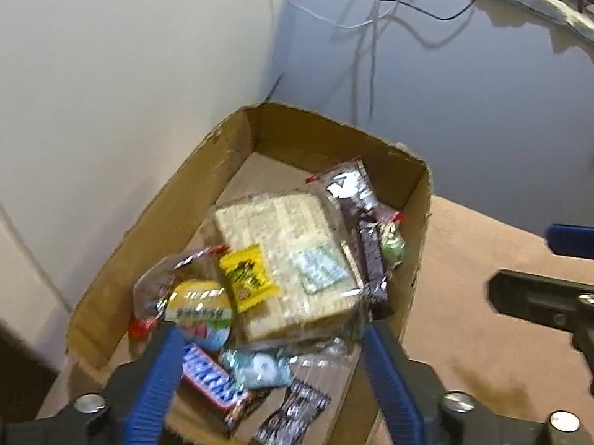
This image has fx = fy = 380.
Q1. To make the round yellow-lidded cup at <199, 307>'s bounding box enclose the dark wrapped bar at <291, 419> as well, do you extend it on the left or right side?
(A) left
(B) right
A1. B

Q2. With two side-by-side cameras at this spot, which would have the bigger pixel offset between views: the white panel at <64, 4> or the round yellow-lidded cup at <199, 307>?
(A) the round yellow-lidded cup
(B) the white panel
A2. B

Q3. Which of the white panel at <64, 4> or the dark wrapped bar at <291, 419> would a right-to-left scan of the image pass over second?
(A) the dark wrapped bar
(B) the white panel
A3. B

Q4. Suppose the yellow candy packet at <247, 280> was accidentally set down in the white panel at <64, 4>'s spot. To return it, should it go right or left in this view?
(A) left
(B) right
A4. B

